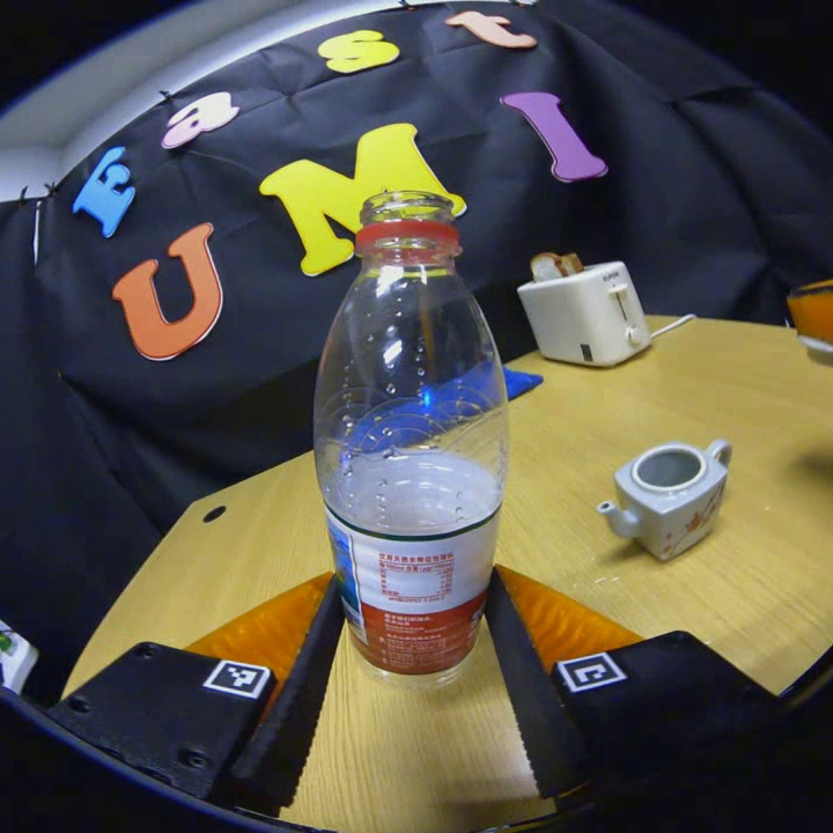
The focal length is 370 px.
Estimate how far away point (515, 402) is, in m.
0.52
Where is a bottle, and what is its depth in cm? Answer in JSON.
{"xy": [411, 385], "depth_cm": 9.5}
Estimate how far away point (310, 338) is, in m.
0.62
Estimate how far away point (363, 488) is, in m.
0.10
